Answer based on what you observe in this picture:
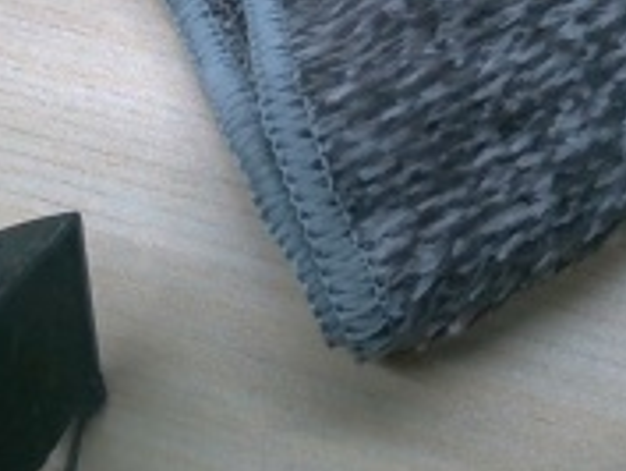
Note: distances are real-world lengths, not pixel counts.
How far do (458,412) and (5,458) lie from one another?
0.052 m

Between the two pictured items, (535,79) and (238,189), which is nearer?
(535,79)

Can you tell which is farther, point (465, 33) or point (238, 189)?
point (238, 189)

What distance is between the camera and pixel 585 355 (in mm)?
98

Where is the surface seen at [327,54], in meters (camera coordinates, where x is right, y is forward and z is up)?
(0.002, 0.089, 0.021)

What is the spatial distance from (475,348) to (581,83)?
0.036 m

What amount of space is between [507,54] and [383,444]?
4.9cm

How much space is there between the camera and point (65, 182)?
0.115m

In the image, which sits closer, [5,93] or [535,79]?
[535,79]

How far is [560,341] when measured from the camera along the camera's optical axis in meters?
0.099

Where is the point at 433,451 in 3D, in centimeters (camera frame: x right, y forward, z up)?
(1.5, 9.4, -2.6)

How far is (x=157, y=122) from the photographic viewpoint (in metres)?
0.118

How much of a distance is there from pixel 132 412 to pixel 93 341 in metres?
0.016

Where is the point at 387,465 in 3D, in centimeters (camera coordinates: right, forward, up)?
(0.9, 9.4, -2.8)

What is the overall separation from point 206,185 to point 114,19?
3.6 centimetres

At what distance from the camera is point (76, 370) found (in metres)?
0.082

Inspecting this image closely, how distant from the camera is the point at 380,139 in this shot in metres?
0.086

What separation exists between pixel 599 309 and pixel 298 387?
4.1 cm

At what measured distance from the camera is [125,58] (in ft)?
0.405

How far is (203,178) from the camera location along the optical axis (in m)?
0.113

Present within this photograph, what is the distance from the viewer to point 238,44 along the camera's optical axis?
10.5 centimetres
